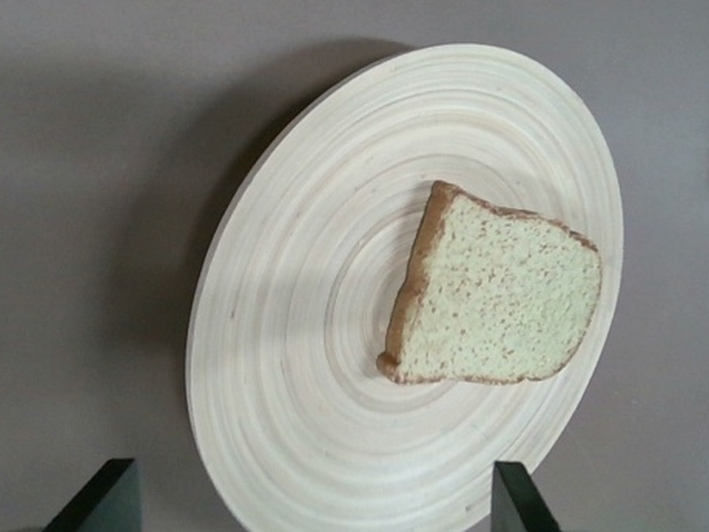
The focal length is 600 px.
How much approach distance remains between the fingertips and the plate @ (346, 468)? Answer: The plate @ (346, 468): 18.5 centimeters.
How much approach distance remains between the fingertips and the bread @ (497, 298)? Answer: The bread @ (497, 298): 20.7 centimeters.
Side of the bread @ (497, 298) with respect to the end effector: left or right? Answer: Right!
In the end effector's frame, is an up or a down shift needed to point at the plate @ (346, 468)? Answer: You'd move down.
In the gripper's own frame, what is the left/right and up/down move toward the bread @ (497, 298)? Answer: You'd move 9.8 centimeters right and 2.7 centimeters up.
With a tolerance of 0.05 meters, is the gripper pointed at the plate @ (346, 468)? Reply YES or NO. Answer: NO
